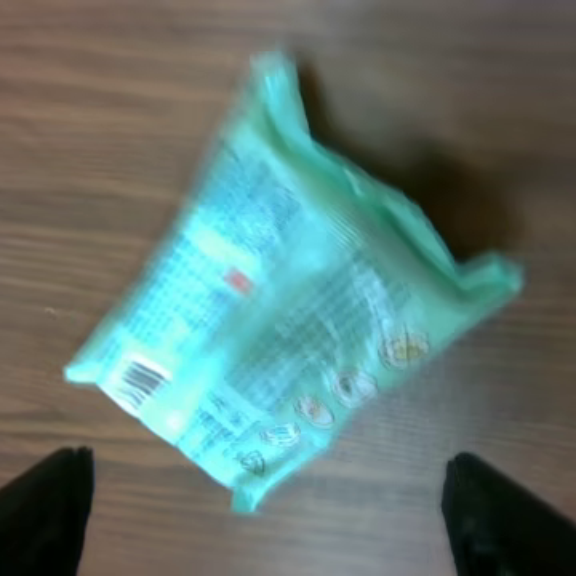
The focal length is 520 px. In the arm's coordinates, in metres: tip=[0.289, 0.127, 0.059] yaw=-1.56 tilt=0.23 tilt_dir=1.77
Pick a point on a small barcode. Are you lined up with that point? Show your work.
Small barcode: pixel (141, 380)
Where the gripper would land: (308, 350)
Gap right in the picture ≈ -0.049 m
Gap up in the picture ≈ -0.019 m
Picture right, in the arm's axes = (cos(yaw), sin(yaw)) = (cos(-1.56), sin(-1.56)) = (0.011, -1.000)
Picture up, in the arm's axes = (-sin(yaw), cos(yaw)) = (1.000, 0.011)
Move = gap right × picture right + gap up × picture up = -0.049 × (0.011, -1.000) + (-0.019) × (1.000, 0.011) = (-0.020, 0.049) m
Goal = tip + move = (0.289, 0.127) + (-0.020, 0.049) = (0.269, 0.176) m
Distance to move = √((-0.020)² + 0.049²) = 0.053 m
Lined up (within 0.02 m)? 0.053 ≥ 0.02, so no
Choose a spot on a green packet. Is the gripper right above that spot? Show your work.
Green packet: pixel (276, 304)
Where the gripper would land: (308, 350)
Gap right in the picture ≈ -0.009 m
Gap up in the picture ≈ 0.011 m
Picture right, in the arm's axes = (cos(yaw), sin(yaw)) = (cos(-1.56), sin(-1.56)) = (0.011, -1.000)
Picture up, in the arm's axes = (-sin(yaw), cos(yaw)) = (1.000, 0.011)
Move = gap right × picture right + gap up × picture up = -0.009 × (0.011, -1.000) + 0.011 × (1.000, 0.011) = (0.011, 0.009) m
Goal = tip + move = (0.289, 0.127) + (0.011, 0.009) = (0.300, 0.136) m
Distance to move = √(0.011² + 0.009²) = 0.014 m
Lined up (within 0.02 m)? 0.014 < 0.02, so yes
